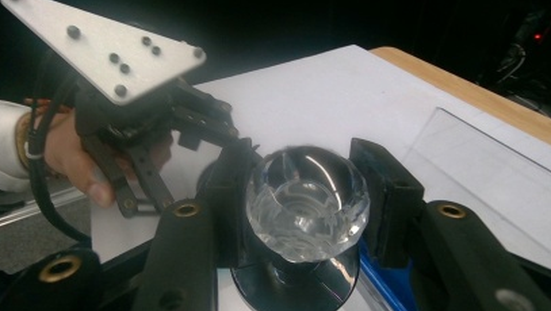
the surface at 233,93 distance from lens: 45 cm
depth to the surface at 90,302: 5 cm
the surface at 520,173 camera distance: 32 cm
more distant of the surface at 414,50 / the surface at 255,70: the surface at 414,50
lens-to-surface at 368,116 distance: 40 cm
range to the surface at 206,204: 7 cm
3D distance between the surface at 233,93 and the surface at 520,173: 38 cm
